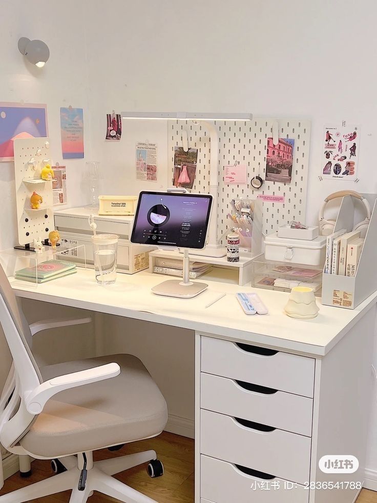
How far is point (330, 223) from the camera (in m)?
2.158
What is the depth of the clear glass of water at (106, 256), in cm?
217.2
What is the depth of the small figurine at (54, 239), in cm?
235.2
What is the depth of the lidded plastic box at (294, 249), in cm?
210.7
